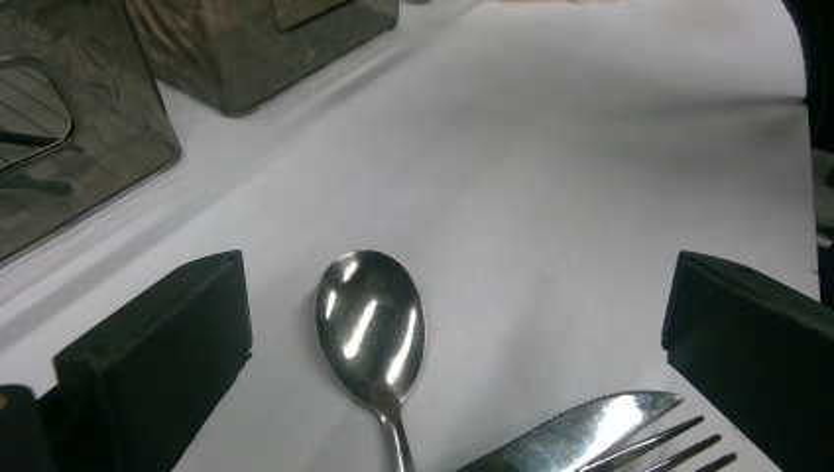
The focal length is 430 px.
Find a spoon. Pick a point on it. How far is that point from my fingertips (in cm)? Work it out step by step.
Where the fingertips would meet: at (453, 264), depth ≈ 11.4 cm
Spoon: at (370, 327), depth ≈ 13.7 cm
Forward = object depth - fingertip depth = 13.7 - 11.4 = 2.3 cm
Right of the fingertips ≈ -2.4 cm
Down from the fingertips ≈ 2.2 cm
Straight-line distance = √(forward² + right² + down²) = √(2.3² + (-2.4)² + 2.2²) = 4.0 cm
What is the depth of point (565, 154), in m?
0.222
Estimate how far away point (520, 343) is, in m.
0.149
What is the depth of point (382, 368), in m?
0.132
